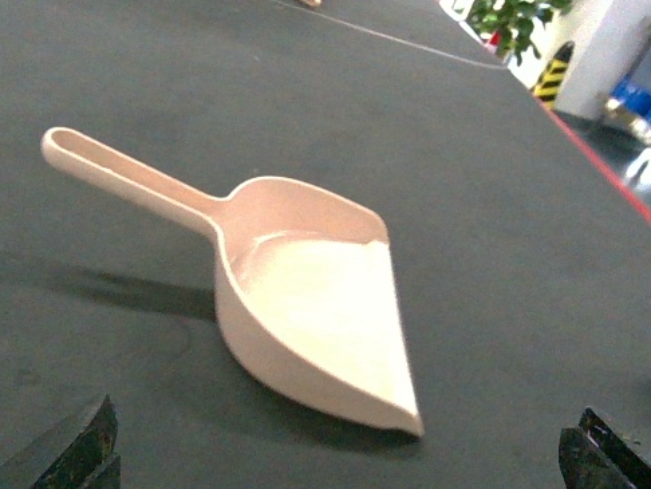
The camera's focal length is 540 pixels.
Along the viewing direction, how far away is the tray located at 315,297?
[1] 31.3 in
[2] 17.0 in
[2]
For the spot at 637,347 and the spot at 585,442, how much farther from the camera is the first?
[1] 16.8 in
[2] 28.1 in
[1]
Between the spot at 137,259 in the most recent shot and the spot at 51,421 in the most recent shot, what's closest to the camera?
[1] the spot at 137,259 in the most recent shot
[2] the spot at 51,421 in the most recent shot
[2]
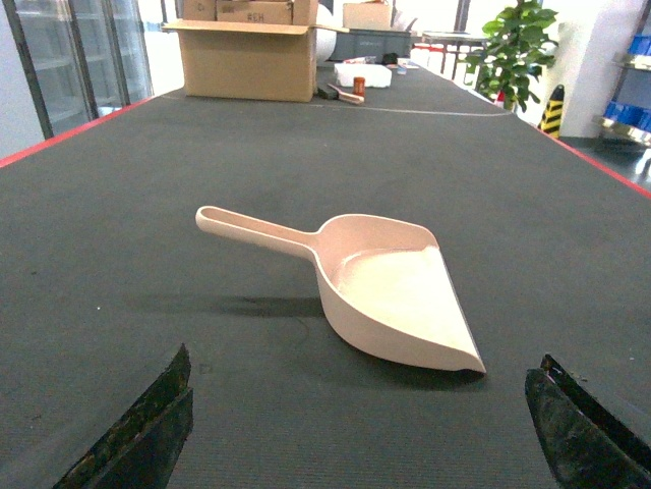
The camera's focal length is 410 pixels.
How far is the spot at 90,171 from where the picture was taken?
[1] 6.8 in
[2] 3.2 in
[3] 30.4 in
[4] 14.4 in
[3]
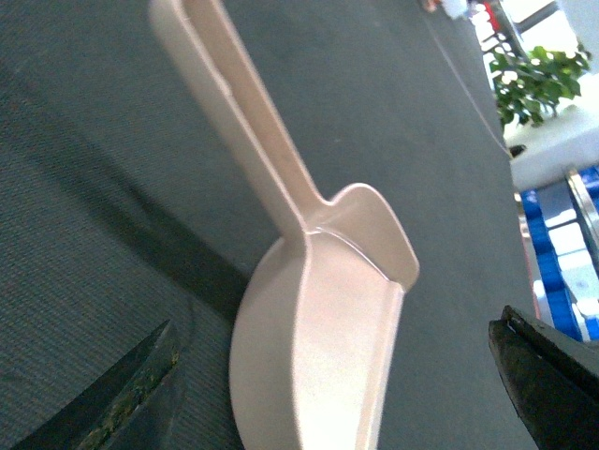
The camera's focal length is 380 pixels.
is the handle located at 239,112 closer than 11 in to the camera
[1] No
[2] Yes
[2]
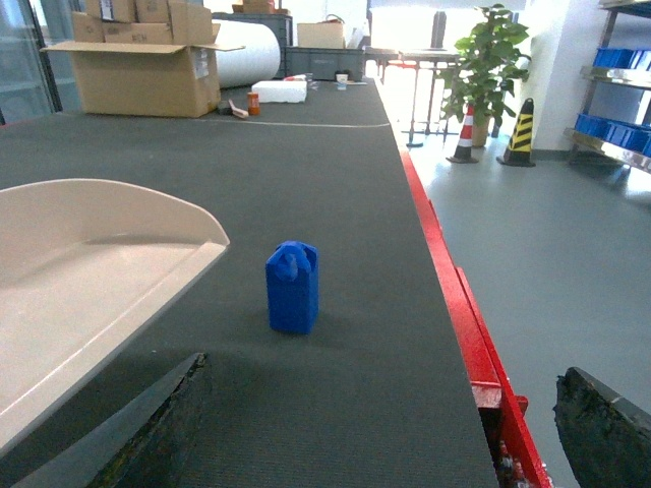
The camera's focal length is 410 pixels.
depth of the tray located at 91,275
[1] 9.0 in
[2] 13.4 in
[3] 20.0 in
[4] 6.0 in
[2]
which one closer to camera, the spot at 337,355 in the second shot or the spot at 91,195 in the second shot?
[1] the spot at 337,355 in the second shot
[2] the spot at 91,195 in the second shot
[1]
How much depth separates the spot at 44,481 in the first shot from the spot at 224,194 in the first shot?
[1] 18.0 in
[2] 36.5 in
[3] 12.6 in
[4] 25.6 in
[1]
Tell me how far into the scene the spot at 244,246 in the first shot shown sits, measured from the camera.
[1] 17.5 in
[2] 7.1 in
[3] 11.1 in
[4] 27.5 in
[1]
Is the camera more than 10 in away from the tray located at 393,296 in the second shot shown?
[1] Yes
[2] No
[1]
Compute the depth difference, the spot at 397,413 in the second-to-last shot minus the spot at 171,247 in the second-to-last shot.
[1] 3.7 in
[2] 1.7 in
[1]
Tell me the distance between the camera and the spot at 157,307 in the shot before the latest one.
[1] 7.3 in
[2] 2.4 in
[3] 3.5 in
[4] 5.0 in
[1]
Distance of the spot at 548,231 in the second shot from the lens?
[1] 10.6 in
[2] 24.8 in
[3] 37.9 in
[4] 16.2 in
[2]
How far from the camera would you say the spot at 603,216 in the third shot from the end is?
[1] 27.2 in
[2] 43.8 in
[1]
